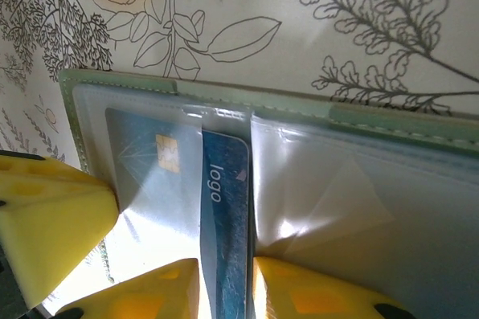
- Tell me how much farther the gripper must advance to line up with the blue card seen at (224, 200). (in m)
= 0.006
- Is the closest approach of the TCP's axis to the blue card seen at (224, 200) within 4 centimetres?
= Yes.
